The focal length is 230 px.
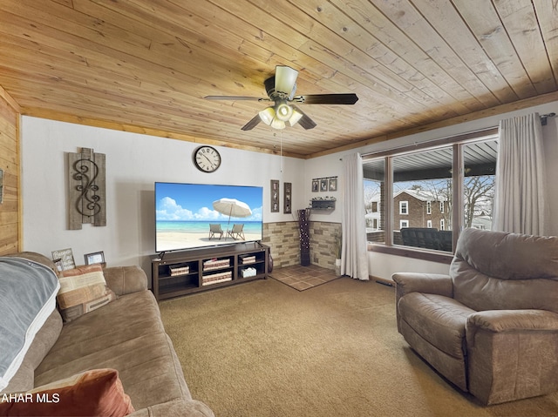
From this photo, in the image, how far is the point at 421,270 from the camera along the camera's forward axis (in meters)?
3.31

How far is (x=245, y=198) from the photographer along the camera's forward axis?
12.7 ft

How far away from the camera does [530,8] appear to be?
1.33m

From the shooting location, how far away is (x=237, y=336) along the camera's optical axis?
7.53 feet

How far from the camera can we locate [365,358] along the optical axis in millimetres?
1958

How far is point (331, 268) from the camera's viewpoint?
14.8ft

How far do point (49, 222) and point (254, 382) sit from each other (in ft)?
9.60

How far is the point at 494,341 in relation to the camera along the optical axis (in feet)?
4.68

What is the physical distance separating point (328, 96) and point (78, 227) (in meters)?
3.22

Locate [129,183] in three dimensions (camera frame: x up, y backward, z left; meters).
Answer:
(0.35, -3.21, 2.05)

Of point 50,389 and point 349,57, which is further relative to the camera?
point 349,57

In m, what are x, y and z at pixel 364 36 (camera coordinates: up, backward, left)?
(1.12, -1.53, -0.56)

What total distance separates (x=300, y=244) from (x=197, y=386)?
3461mm

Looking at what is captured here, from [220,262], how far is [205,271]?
0.81 ft

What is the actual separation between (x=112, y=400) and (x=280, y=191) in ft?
13.8

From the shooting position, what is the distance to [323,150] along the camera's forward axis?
4.66m

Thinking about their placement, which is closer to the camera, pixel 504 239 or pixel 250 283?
pixel 504 239

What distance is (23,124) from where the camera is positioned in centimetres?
260

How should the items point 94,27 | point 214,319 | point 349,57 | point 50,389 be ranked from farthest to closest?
point 214,319 > point 349,57 > point 94,27 > point 50,389

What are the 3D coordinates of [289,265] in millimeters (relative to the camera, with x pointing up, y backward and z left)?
(-1166, -4832, -224)

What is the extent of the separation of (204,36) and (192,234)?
8.34 ft

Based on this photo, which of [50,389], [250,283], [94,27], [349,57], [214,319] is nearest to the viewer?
[50,389]

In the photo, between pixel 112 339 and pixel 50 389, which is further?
pixel 112 339
